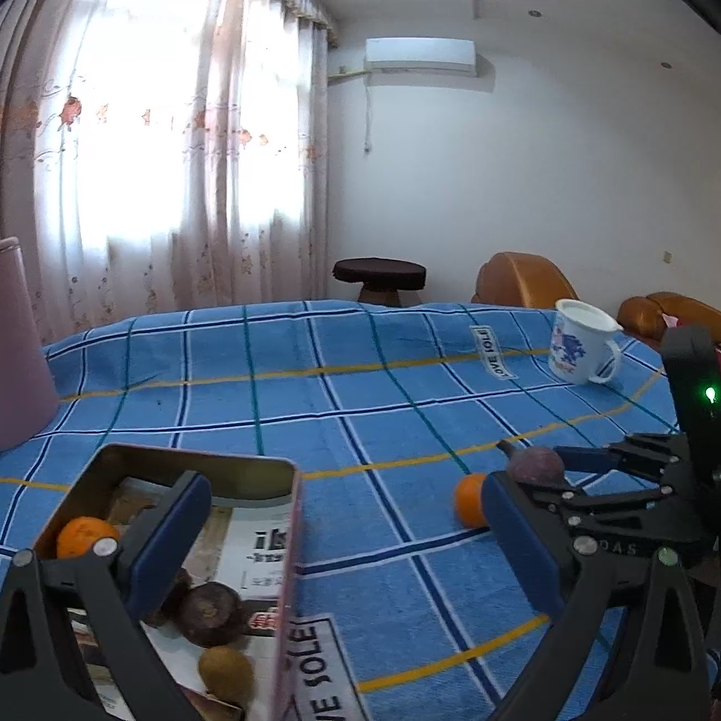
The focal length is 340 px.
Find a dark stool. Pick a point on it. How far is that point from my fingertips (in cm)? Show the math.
Where the fingertips would meet: pixel (343, 468), depth ≈ 13.1 cm
Dark stool: pixel (379, 277), depth ≈ 199.8 cm
Ahead = object depth - fingertip depth = 199.8 - 13.1 = 186.7 cm
Right of the fingertips ≈ 21.7 cm
Down from the fingertips ≈ -66.1 cm
Distance = sqrt(ahead^2 + right^2 + down^2) = sqrt(186.7^2 + 21.7^2 + (-66.1)^2) = 199.2 cm
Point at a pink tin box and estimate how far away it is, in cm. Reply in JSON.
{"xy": [290, 532], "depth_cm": 15.3}
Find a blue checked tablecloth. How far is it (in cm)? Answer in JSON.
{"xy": [354, 377], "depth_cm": 38.5}
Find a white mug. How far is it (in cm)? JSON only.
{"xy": [579, 346], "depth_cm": 37.0}
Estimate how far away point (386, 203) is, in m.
2.266
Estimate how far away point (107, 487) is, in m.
0.196
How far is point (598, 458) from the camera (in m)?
0.185
